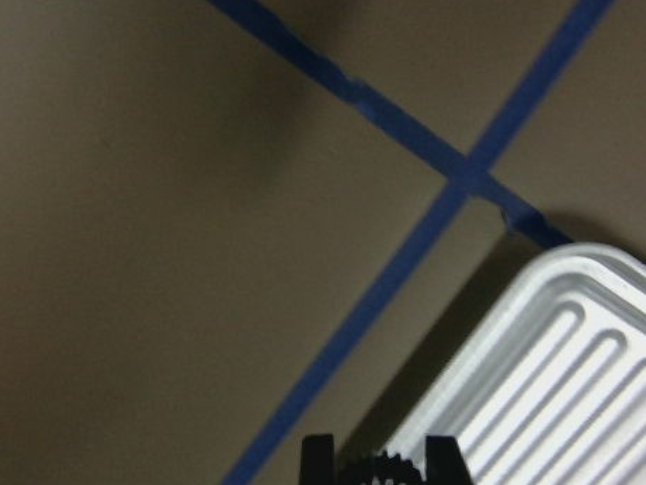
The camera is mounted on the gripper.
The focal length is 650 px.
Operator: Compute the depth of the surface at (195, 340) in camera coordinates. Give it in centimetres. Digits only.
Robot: 26.6
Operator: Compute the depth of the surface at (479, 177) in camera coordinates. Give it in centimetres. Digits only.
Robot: 23.6
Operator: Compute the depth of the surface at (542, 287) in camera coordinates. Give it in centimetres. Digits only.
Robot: 24.5
